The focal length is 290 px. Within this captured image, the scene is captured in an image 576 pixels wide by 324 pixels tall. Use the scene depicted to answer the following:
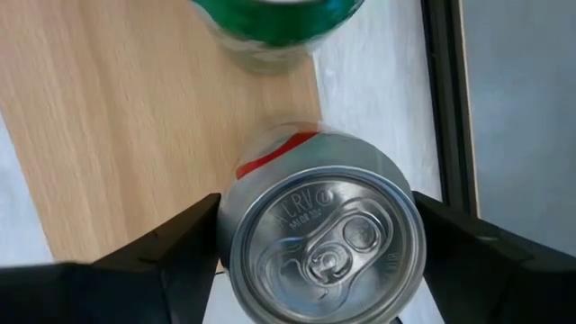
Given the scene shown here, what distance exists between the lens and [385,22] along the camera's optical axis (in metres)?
0.237

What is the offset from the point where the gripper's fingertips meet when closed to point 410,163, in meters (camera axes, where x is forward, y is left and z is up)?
(0.154, -0.102, 0.018)

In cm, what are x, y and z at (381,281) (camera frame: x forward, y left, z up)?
(9.2, -3.0, -3.8)

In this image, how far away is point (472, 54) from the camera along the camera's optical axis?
0.247 metres

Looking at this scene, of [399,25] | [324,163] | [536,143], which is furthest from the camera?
[536,143]

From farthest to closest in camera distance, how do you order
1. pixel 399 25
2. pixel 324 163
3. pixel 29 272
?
1. pixel 399 25
2. pixel 324 163
3. pixel 29 272

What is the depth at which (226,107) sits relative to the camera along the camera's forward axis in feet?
0.650

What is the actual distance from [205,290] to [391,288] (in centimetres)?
5.8

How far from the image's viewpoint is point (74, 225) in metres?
0.198

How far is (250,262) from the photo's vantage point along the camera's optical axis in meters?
0.086

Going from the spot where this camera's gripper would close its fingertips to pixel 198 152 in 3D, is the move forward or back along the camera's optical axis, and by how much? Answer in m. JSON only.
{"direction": "forward", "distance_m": 0.092}

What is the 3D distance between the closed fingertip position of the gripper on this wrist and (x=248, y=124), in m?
0.109

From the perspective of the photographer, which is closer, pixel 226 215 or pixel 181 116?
pixel 226 215

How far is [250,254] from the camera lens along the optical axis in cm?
8.5

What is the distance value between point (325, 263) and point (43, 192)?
0.653ft

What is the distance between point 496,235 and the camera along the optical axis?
7.0 cm

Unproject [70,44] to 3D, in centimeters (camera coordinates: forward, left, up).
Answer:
(18.1, 13.6, 7.4)

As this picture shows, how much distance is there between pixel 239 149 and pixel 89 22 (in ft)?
0.401

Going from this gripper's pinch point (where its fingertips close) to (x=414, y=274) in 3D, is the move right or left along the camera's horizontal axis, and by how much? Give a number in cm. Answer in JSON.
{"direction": "right", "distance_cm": 3.0}

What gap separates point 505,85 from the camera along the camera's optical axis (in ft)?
0.858

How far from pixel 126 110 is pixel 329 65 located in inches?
6.05

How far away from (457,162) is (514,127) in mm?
71

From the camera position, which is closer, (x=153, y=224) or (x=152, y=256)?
(x=152, y=256)

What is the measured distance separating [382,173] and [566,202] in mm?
325

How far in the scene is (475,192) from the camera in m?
0.266

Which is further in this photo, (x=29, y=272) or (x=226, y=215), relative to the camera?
(x=226, y=215)

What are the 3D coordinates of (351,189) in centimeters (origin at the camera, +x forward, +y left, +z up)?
(8.7, -1.9, -0.8)
